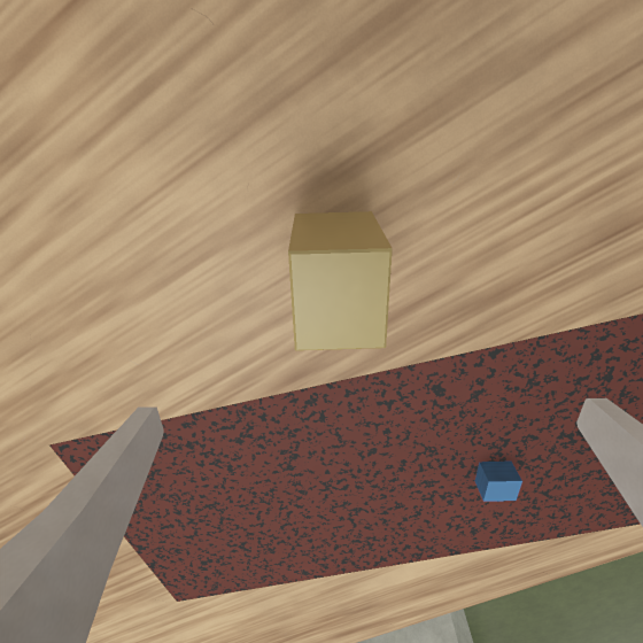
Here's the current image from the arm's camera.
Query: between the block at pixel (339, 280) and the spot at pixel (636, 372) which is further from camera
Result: the spot at pixel (636, 372)
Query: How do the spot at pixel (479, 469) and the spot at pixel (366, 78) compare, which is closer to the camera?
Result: the spot at pixel (366, 78)
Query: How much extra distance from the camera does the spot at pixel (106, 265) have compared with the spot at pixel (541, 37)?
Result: 1.8 inches
